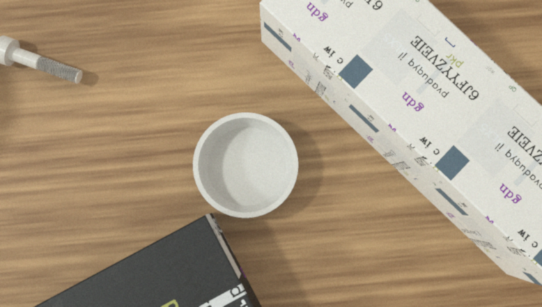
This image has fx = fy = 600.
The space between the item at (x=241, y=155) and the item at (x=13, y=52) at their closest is 3.0 in.
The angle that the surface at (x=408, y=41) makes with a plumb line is 90 deg.
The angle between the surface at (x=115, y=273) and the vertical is 90 deg.
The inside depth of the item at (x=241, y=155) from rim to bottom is 0.6 in.
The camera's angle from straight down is 4 deg.
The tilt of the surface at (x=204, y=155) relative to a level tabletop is 75 deg.
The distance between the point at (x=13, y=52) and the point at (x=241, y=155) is 5.3 in.
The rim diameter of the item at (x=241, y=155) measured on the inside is 2.0 in.
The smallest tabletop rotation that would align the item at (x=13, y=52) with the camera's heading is 72 deg.
